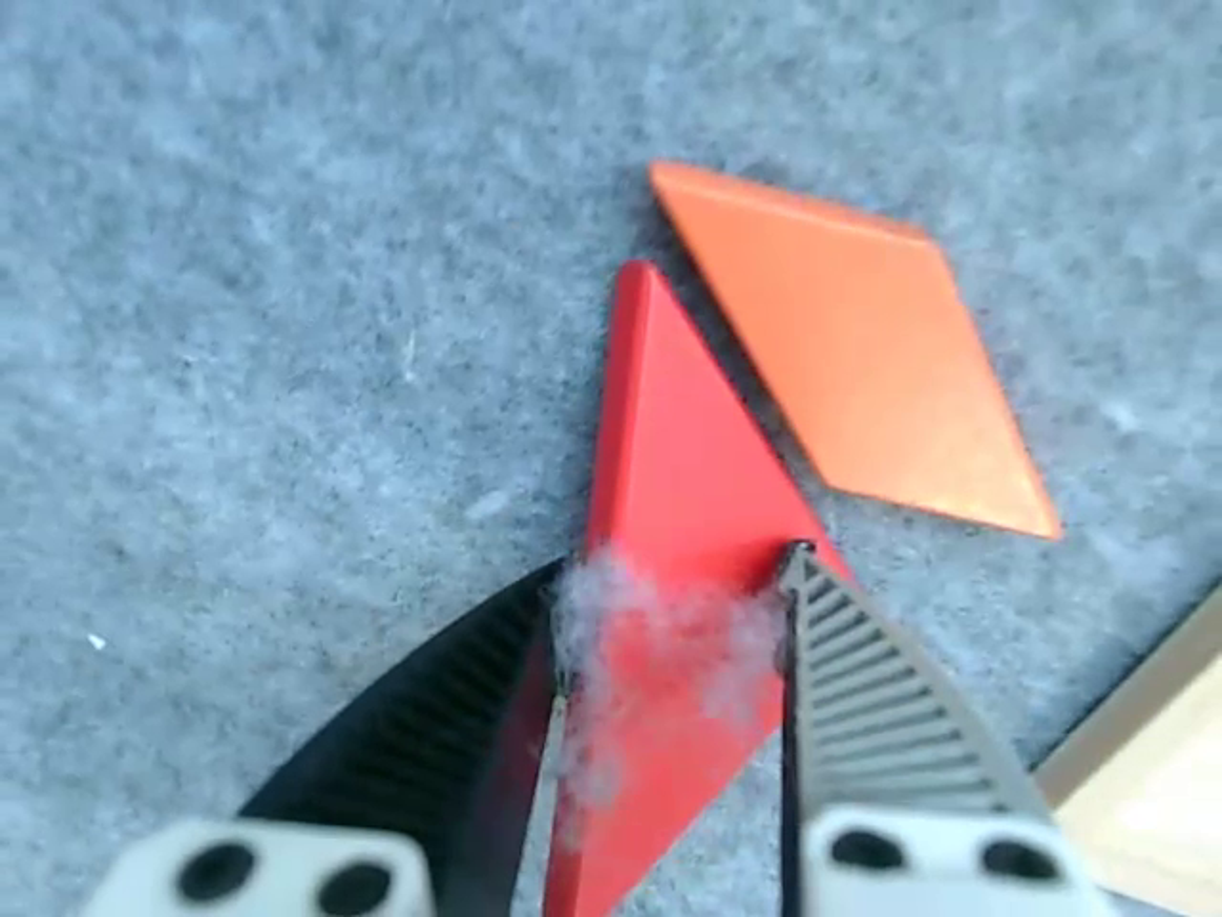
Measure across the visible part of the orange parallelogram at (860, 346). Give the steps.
True size ≈ 2.5 cm
Edges: (774, 397), (957, 290)
Size in pixels = √((957 − 774)² + (397 − 290)²) = 212 px
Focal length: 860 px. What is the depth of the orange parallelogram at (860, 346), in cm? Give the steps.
Depth = focal length × true size / size in pixels = 860 × 2.5 / 212 = 10.1 cm
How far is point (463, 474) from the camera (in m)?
0.117
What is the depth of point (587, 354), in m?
0.108
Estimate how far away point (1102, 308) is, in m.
0.102
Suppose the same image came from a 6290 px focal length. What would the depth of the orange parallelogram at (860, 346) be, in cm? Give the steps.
Depth = focal length × true size / size in pixels = 6290 × 2.5 / 212 = 74.2 cm
